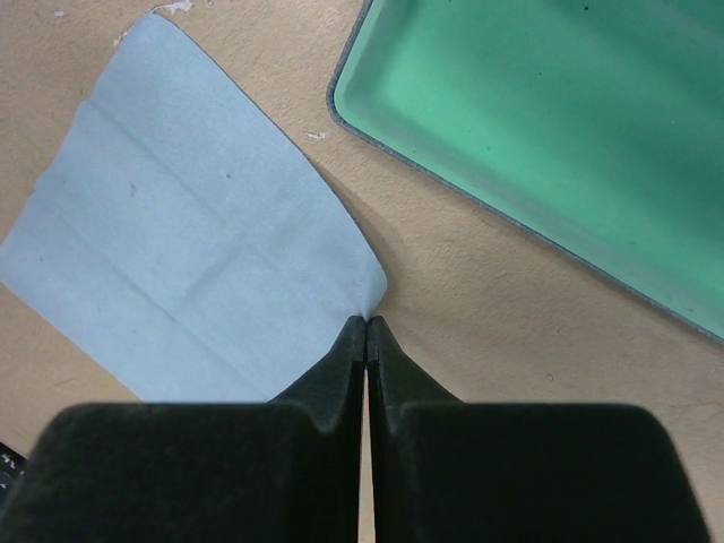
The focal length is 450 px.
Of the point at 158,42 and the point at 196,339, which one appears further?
the point at 196,339

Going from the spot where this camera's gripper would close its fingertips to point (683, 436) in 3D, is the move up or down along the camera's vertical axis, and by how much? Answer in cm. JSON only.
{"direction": "down", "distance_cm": 4.2}

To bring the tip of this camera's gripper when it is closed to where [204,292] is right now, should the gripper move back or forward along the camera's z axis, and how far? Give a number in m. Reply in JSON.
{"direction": "forward", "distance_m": 0.022}

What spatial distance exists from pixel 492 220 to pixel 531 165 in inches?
0.79

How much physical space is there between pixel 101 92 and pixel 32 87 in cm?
2.6

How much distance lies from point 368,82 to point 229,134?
5.0 cm

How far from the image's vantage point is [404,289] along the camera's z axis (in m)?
0.157

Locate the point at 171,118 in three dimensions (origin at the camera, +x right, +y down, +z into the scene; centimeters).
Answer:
(-6.6, -5.3, 14.6)

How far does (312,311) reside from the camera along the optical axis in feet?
0.541

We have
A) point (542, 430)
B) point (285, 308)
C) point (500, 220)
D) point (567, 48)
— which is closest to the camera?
point (542, 430)

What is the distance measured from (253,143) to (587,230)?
0.358 ft

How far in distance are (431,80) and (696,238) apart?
3.62 inches

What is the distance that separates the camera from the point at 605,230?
0.135 m

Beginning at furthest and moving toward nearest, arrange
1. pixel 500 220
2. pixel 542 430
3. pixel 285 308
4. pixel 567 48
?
pixel 285 308, pixel 500 220, pixel 567 48, pixel 542 430

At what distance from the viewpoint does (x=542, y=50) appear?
120 millimetres

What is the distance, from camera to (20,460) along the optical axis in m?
0.235

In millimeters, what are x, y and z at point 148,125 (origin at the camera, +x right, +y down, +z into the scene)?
(-75, -51, 149)

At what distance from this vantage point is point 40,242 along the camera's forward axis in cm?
17.6

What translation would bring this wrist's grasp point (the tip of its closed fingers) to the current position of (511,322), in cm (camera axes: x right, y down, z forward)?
(5.1, 0.0, 0.5)

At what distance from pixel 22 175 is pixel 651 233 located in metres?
0.220

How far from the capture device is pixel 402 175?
5.57 inches

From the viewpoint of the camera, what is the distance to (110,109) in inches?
5.86

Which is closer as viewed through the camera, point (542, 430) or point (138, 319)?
point (542, 430)

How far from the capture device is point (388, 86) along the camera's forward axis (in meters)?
0.129

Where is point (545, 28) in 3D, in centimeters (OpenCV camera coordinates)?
(4.7, -6.6, 11.7)

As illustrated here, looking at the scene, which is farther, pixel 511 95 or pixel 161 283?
pixel 161 283

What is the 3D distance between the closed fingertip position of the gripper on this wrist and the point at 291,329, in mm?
35
